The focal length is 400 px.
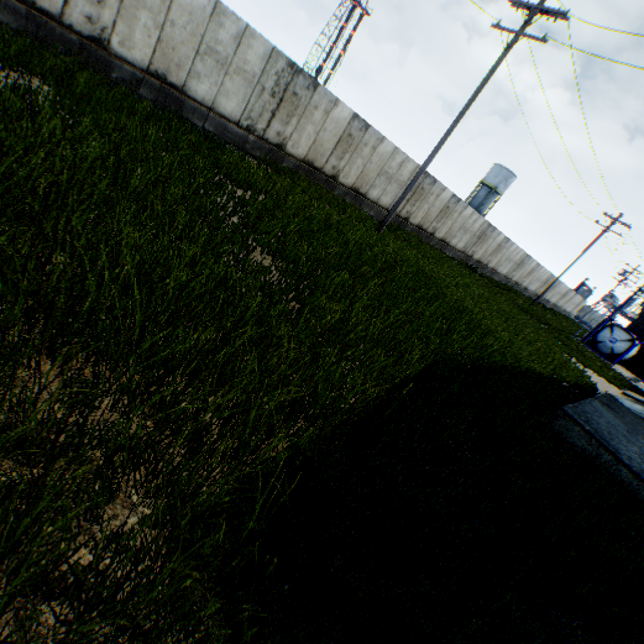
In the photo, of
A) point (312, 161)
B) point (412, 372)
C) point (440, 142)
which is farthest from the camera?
point (312, 161)

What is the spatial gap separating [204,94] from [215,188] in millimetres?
7687

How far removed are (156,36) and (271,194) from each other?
624 cm

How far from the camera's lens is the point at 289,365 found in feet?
15.1

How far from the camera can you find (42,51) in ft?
29.4

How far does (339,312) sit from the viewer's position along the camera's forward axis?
6.56 meters

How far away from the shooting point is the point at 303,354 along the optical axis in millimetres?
4894

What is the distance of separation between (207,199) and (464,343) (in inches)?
259

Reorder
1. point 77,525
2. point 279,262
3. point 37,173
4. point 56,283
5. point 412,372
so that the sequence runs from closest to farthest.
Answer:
1. point 77,525
2. point 56,283
3. point 37,173
4. point 412,372
5. point 279,262

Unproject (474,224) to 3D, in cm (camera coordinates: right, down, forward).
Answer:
(1124, -731, 3032)

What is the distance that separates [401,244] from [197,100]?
10.1 metres

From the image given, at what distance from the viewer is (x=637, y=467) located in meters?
8.17

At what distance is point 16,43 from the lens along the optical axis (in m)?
8.59

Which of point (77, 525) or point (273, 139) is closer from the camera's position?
point (77, 525)

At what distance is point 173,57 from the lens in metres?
12.5

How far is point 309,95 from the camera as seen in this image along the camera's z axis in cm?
1602

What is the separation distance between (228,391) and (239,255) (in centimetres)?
356

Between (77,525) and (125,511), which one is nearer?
(77,525)

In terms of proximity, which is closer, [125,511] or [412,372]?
[125,511]

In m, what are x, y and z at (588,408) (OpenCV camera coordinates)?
(6.67, 2.17, 10.35)

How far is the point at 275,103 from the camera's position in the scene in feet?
50.5

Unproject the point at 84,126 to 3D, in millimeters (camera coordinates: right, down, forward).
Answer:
(-3909, -3211, 6289)

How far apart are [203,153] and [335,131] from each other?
30.0ft
